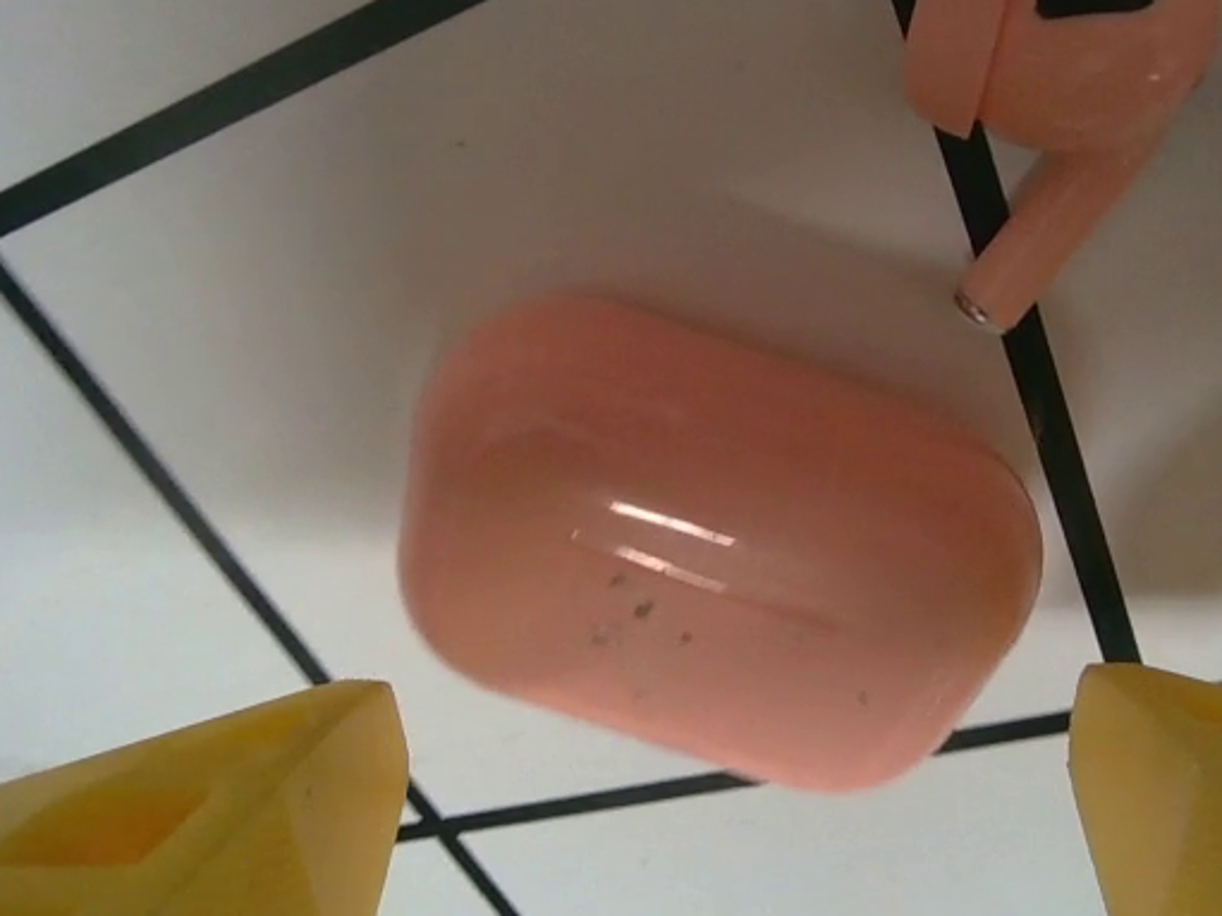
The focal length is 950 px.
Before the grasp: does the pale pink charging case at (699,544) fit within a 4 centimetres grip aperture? no
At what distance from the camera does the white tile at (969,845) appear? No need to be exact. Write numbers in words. thirteen centimetres
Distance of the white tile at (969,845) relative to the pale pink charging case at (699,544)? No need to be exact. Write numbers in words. seven centimetres
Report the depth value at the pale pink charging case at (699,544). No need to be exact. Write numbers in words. nine centimetres
